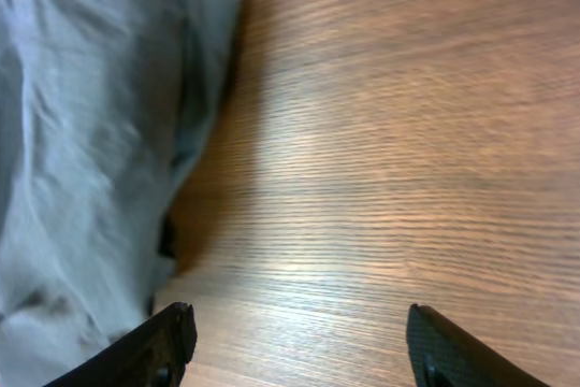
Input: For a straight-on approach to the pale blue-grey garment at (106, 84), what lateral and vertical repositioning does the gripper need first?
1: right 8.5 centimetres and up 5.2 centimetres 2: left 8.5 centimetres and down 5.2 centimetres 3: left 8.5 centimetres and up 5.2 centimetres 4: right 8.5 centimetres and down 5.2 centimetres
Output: 3: left 8.5 centimetres and up 5.2 centimetres
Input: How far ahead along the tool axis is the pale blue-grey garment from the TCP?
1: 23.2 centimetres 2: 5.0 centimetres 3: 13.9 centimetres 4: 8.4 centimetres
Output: 4: 8.4 centimetres
